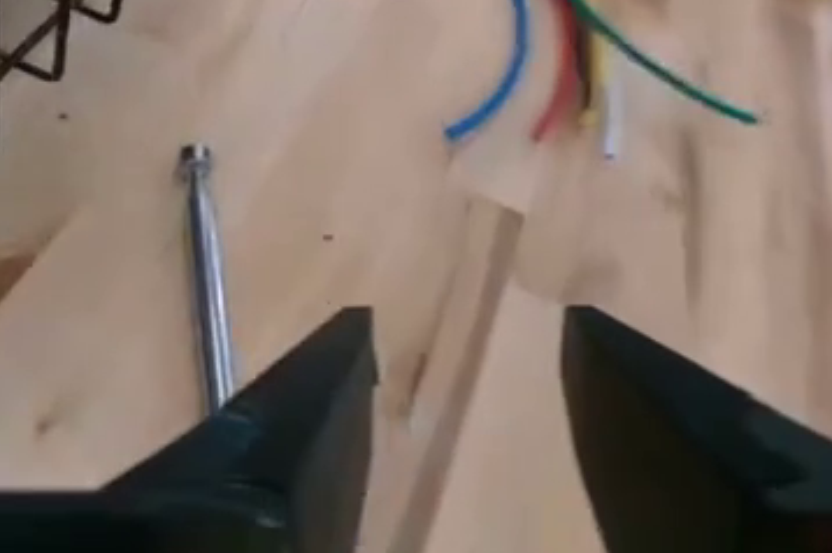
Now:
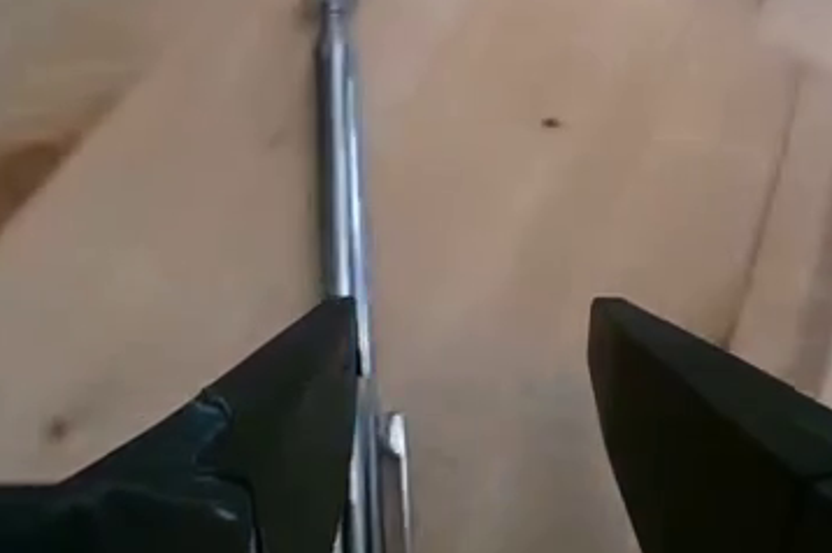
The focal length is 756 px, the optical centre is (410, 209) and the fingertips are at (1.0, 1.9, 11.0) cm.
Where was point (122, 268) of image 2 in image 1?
[71, 332]
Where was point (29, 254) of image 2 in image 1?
[10, 326]
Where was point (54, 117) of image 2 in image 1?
[17, 243]
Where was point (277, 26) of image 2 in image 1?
[161, 184]
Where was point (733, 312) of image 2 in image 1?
[429, 346]
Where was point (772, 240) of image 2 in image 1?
[453, 302]
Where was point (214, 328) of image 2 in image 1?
[133, 363]
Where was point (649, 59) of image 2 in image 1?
[384, 197]
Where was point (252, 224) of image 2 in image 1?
[151, 305]
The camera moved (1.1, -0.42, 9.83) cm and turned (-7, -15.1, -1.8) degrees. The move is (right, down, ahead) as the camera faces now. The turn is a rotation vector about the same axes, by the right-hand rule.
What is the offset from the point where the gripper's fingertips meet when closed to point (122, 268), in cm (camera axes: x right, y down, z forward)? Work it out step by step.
In image 1: (71, 332)
Lens distortion: small
With the camera's turn undone = (71, 332) rotated by (7, 15.1, 1.8) degrees = (290, 226)
Disparity in x = 290 − 122 = 168 px
Pixels from centre = 290 − 410 = -120 px
Depth = (focal length × move right − pixels from centre × move ahead) / disparity = (756 × 1.1 − (-120) × 9.83) / 168 = (831.6 − (-1179.6)) / 168 = 2011.2 / 168 = 12.0 cm
Right of the camera = (x − centre x) × depth / focal length = (122 − 410) × 12.0 / 756 = -4.6 cm
Down from the camera = (y − centre y) × depth / focal length = (268 − 209) × 12.0 / 756 = 0.9 cm
Offset = (right, down, depth) − fingertips = (-4.6, 0.9, 12.0) − (1.0, 1.9, 11.0) = (-5.6, -1.0, 1.0) cm
Is that point where the fingertips would close? no
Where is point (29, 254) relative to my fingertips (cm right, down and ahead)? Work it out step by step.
In image 1: (10, 326)
Lens distortion: small
With the camera's turn undone = (10, 326) rotated by (7, 15.1, 1.8) degrees = (240, 217)
Disparity in x = 240 − 29 = 211 px
Pixels from centre = 240 − 410 = -170 px
Depth = (focal length × move right − pixels from centre × move ahead) / disparity = (756 × 1.1 − (-170) × 9.83) / 211 = (831.6 − (-1671.1)) / 211 = 2502.7 / 211 = 11.9 cm
Right of the camera = (x − centre x) × depth / focal length = (29 − 410) × 11.9 / 756 = -6.0 cm
Down from the camera = (y − centre y) × depth / focal length = (254 − 209) × 11.9 / 756 = 0.7 cm
Offset = (right, down, depth) − fingertips = (-6.0, 0.7, 11.9) − (1.0, 1.9, 11.0) = (-7.0, -1.2, 0.9) cm
Is that point where the fingertips would close? no
